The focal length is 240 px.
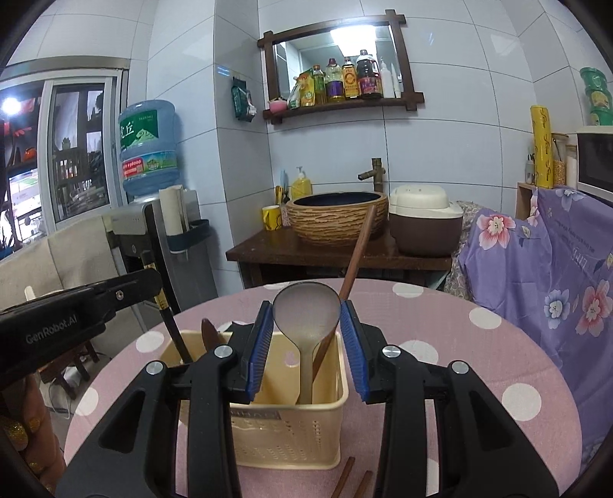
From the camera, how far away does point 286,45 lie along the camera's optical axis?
0.913m

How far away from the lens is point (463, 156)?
0.848 meters

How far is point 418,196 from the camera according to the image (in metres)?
0.568

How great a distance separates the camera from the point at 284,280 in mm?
963

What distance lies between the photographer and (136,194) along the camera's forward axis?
0.745 m

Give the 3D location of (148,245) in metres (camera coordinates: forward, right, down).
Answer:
(0.713, -0.575, -0.007)

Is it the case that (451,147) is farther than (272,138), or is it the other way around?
(272,138)

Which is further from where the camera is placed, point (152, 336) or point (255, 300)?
point (255, 300)

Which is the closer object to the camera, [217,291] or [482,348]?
[482,348]

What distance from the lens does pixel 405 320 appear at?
0.387 m

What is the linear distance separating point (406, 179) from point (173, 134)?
1.059 m

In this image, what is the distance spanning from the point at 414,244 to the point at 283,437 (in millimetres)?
603

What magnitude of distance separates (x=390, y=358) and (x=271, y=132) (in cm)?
123.9

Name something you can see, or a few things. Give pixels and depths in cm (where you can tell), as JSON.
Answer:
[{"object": "blue water jug", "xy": [149, 148]}, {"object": "smooth grey metal ladle", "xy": [307, 310], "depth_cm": 11.9}, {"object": "cream plastic utensil holder", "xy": [287, 429], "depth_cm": 12.2}, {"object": "long brown wooden handle", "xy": [358, 255], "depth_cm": 16.9}]

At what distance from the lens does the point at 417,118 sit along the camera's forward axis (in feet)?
2.835

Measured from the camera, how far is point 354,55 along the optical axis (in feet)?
2.765

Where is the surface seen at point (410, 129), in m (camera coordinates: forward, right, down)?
(0.894, 0.469, -0.533)

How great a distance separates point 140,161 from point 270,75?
778mm
